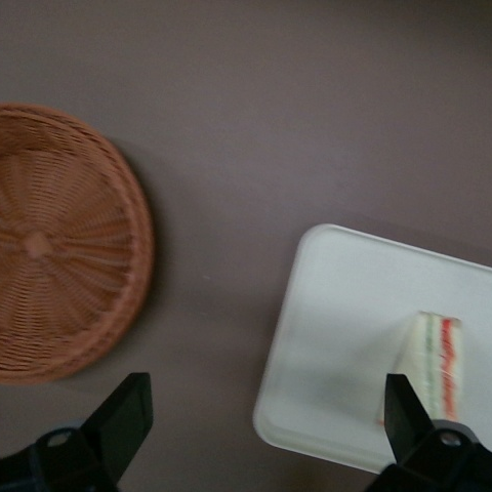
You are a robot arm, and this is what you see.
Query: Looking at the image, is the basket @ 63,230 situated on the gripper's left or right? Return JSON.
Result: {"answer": "left"}
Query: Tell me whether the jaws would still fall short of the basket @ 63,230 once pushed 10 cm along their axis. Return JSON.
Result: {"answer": true}
